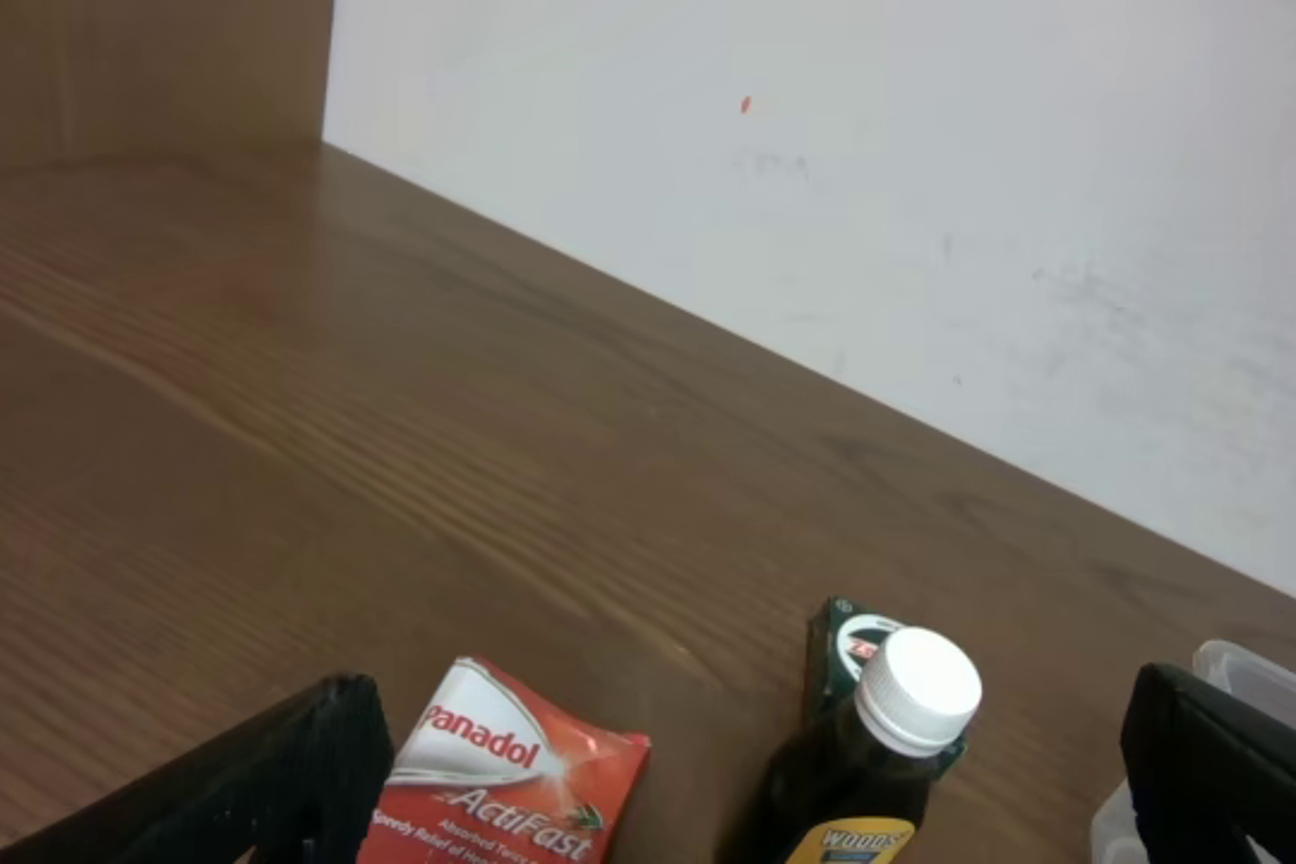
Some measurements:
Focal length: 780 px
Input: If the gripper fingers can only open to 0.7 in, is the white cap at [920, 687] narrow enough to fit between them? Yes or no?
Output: no
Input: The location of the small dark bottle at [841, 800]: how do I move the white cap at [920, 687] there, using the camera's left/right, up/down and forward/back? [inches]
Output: left 0.7 in, down 1.4 in, forward 0.5 in
